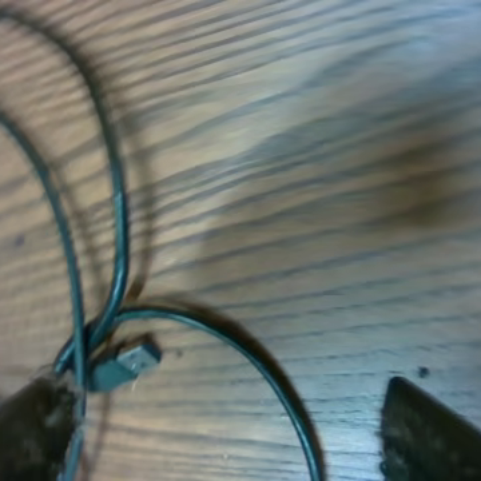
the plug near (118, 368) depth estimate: 18 cm.
